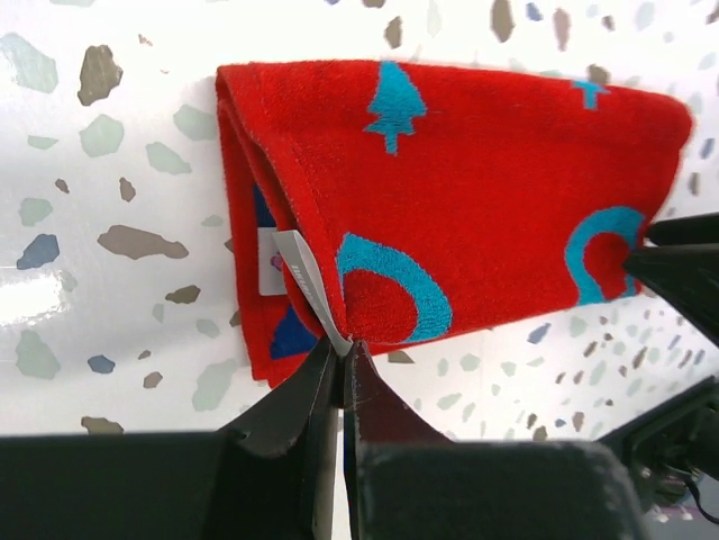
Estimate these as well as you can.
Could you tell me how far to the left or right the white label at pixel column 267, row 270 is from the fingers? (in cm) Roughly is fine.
The arm's lateral step to align the jaws with the white label at pixel column 267, row 270 is 3 cm to the left.
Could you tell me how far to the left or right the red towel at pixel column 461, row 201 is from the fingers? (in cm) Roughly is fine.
The arm's lateral step to align the jaws with the red towel is 5 cm to the right.
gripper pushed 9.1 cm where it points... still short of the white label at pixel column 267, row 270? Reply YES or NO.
NO
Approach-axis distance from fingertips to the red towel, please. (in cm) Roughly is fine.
The axial distance from the jaws to the red towel is 8 cm.
